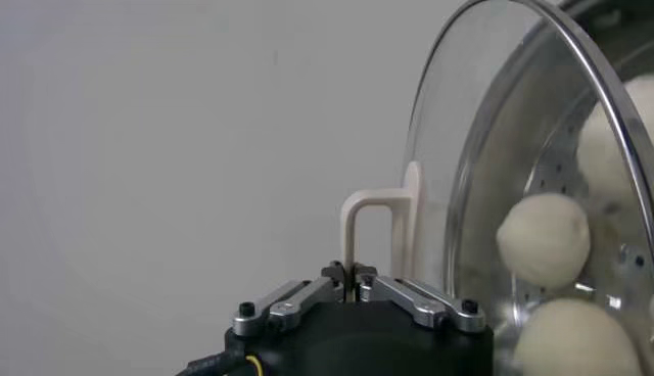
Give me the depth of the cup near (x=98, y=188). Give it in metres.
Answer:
The camera can't see the cup from here.
What distance separates the baozi near (x=543, y=240) from the camera? Give it in metres.
Answer:
0.252 m
What is the depth value of the surface at (x=90, y=57)? Give it in metres.
Answer:
0.500 m
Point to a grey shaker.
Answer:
I'd need a view that shows the grey shaker, and this one doesn't.
